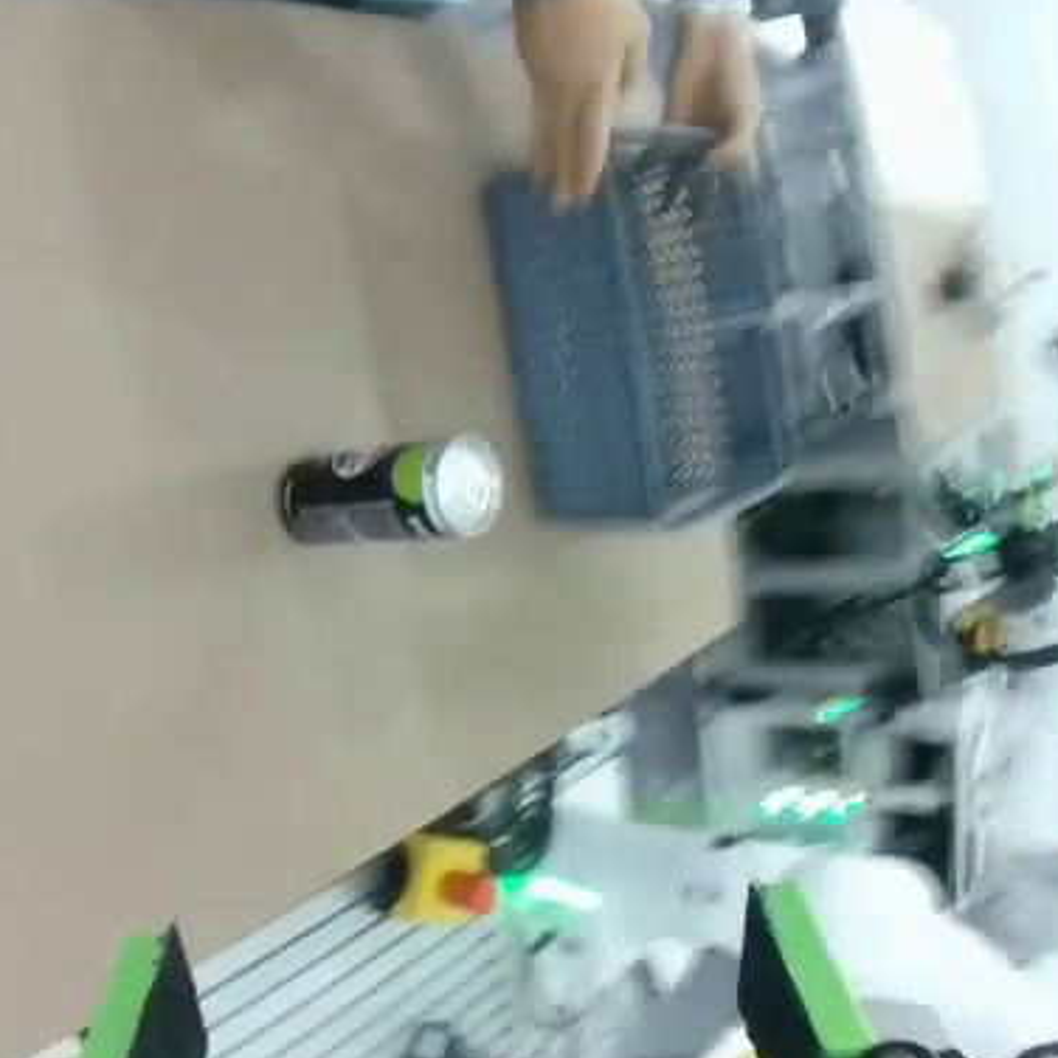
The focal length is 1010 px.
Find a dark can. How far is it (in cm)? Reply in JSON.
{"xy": [426, 488], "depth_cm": 53.6}
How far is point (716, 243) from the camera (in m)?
0.875
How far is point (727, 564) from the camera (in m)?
1.085
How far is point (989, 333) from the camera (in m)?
2.848
